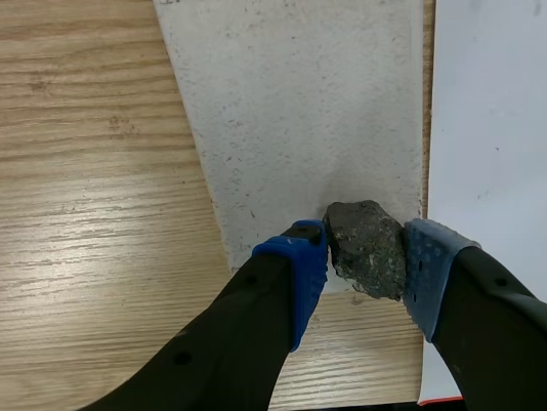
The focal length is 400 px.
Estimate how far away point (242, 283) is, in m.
0.097
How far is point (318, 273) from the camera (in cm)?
12.3
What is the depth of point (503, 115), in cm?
11.3
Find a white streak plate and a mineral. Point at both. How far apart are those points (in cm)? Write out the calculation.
White streak plate: pixel (305, 112), depth ≈ 9.9 cm
Mineral: pixel (365, 251), depth ≈ 12.0 cm
Gap across the image ≈ 3.9 cm
Depth gap = 12.0 - 9.9 = 2.1 cm
Distance = sqrt(gap across the image^2 + depth gap^2) = sqrt(3.9^2 + 2.1^2) = 4.4 cm
